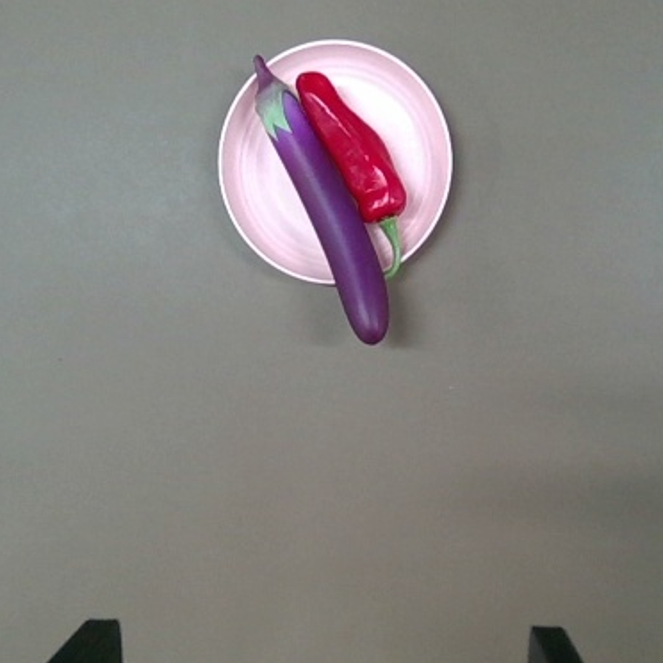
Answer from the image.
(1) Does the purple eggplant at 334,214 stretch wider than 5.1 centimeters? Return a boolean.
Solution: false
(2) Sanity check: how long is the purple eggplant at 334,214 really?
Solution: approx. 24.8 centimeters
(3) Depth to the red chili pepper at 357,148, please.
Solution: approx. 55.8 centimeters
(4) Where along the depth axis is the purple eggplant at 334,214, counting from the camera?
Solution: approx. 55.3 centimeters
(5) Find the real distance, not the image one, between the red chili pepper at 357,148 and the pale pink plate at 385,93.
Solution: approx. 6.5 centimeters
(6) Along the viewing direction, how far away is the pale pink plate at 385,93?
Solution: approx. 58.2 centimeters
